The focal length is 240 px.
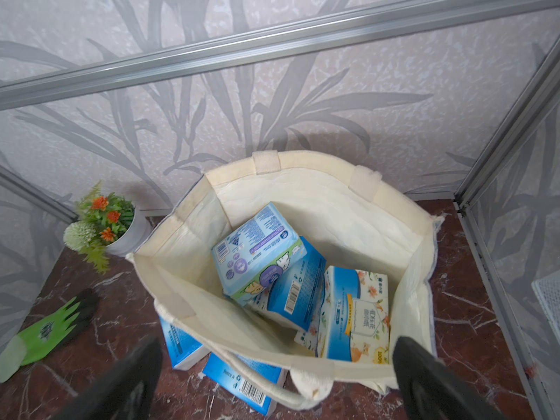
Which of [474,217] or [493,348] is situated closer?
[493,348]

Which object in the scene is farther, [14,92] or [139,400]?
[14,92]

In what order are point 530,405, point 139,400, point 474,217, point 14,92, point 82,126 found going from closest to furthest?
point 139,400
point 530,405
point 14,92
point 82,126
point 474,217

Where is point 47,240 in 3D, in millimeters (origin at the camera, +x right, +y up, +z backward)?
(-754, -93, -746)

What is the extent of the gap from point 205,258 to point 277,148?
10.71 inches

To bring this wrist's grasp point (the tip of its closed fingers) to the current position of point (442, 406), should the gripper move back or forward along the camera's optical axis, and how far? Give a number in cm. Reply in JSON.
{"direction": "back", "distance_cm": 2.5}

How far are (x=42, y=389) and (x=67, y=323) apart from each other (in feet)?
0.42

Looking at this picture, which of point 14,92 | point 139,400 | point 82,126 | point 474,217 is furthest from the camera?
point 474,217

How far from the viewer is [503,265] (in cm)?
50.4

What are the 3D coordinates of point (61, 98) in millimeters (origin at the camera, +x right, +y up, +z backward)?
(-429, 203, -454)

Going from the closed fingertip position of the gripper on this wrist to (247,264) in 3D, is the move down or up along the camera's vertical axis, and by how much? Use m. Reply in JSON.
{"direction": "down", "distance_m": 0.027}

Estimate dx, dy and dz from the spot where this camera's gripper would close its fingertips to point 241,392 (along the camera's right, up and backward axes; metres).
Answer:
(-0.063, -0.232, -0.294)

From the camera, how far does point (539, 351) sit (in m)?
0.43

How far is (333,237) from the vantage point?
434 mm

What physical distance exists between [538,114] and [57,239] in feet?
4.11

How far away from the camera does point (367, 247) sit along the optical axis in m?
0.37

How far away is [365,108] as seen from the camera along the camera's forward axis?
1.462ft

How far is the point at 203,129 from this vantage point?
50.4 centimetres

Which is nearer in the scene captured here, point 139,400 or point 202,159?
point 139,400

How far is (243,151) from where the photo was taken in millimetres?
546

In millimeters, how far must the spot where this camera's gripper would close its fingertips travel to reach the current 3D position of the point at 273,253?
268

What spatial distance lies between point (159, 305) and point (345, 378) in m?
0.20

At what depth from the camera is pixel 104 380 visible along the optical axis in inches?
2.66

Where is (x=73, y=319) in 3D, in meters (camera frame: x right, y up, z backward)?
(-0.509, -0.252, -0.570)

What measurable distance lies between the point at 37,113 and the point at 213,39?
0.44m

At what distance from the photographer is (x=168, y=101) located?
1.492 ft

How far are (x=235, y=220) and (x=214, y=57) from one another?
250 mm
